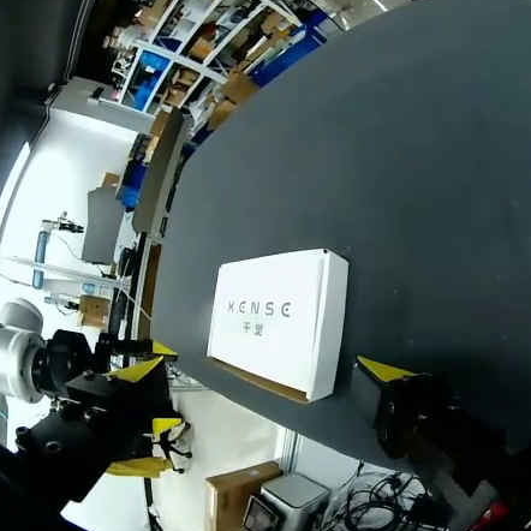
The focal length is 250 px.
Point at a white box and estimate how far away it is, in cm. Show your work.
Pixel: (279, 304)
Endpoints: (268, 388), (286, 253)
Size in the image = √((286 − 268)² + (388 − 253)²) = 136 px
Actual size ≈ 14.5 cm
Depth = focal length × actual size / size in the image = 250 × 14.5 / 136 = 26.7 cm
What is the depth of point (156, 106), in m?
2.85
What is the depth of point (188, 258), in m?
0.60
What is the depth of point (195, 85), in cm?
238.8
